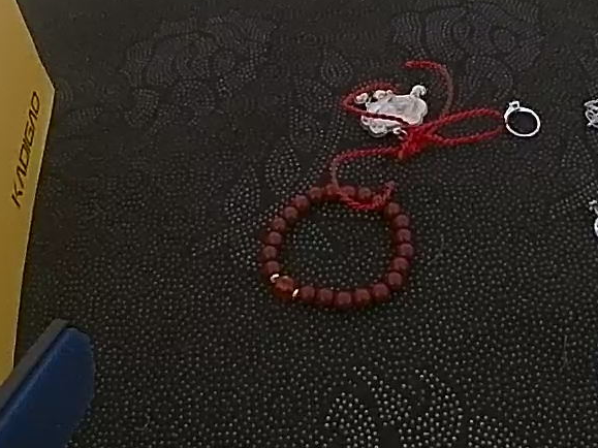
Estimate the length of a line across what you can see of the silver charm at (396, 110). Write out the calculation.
Real span ~ 3.3 cm
Endpoints: (362, 115), (428, 107)
Span in the image = sqrt((428 - 362)**2 + (115 - 107)**2) = 66 px
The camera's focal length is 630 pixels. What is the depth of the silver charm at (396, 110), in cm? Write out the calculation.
Distance = focal length * real span / span in the image = 630 * 3.3 / 66 = 31.5 cm
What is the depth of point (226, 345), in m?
0.246
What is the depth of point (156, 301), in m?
0.261
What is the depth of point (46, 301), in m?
0.260
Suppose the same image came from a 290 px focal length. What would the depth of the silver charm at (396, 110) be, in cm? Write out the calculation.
Distance = focal length * real span / span in the image = 290 * 3.3 / 66 = 14.5 cm
